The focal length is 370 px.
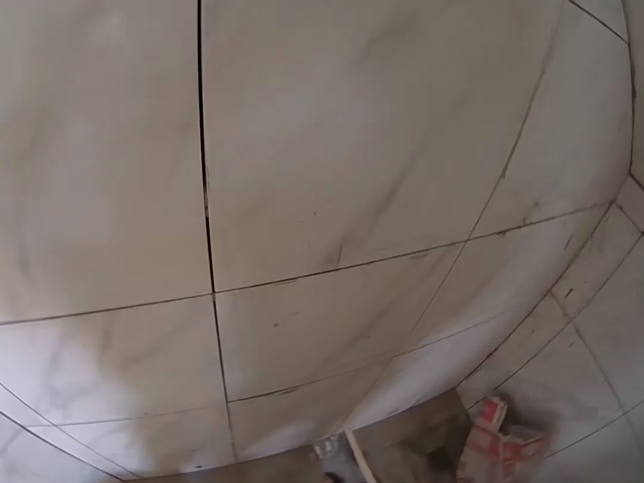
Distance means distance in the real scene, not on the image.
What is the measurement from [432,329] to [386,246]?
403 millimetres

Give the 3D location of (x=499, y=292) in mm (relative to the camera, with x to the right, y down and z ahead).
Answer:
(463, 132, 866)

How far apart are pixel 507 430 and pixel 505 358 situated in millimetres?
323

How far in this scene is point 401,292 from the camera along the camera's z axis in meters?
0.605

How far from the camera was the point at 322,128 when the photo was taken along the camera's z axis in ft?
1.032

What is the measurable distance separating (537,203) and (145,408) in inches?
33.06

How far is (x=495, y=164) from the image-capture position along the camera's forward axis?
0.447 metres

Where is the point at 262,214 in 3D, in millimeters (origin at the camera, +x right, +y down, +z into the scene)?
(-59, -27, 361)

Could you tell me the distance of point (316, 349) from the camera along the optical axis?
65.6 centimetres

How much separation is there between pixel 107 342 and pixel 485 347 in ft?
4.156

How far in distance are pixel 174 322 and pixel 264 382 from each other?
311 millimetres

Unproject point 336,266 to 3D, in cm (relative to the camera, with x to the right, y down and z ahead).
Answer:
(1.9, 3.2, 47.4)

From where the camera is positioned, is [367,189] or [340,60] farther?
[367,189]

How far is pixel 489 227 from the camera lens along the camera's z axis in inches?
22.43

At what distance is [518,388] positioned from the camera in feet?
3.582

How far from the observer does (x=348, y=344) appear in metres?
0.689

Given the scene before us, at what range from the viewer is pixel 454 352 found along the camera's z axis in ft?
3.578

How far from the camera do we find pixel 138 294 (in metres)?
0.367

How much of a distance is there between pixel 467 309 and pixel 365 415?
2.021ft
